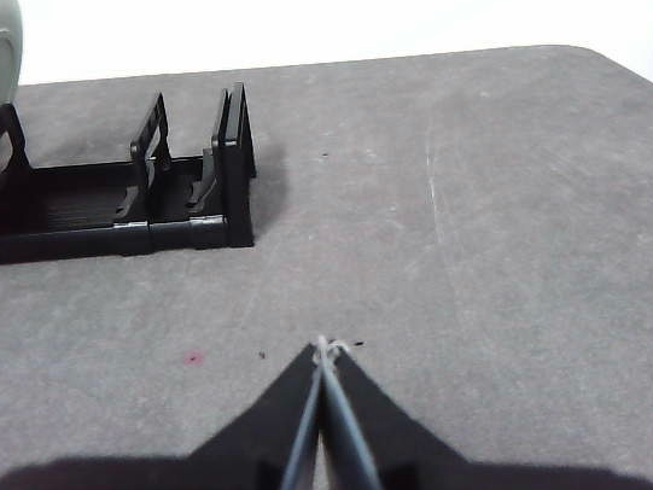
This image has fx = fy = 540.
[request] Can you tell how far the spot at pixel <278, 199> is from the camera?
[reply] About 43.1 cm.
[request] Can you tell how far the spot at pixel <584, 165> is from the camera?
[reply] About 44.7 cm.
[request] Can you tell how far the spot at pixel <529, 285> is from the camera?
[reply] About 32.7 cm.
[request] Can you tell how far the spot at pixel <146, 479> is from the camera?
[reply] About 5.4 cm.
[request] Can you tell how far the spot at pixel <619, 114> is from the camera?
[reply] About 53.1 cm.
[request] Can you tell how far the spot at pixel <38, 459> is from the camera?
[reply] About 24.3 cm.
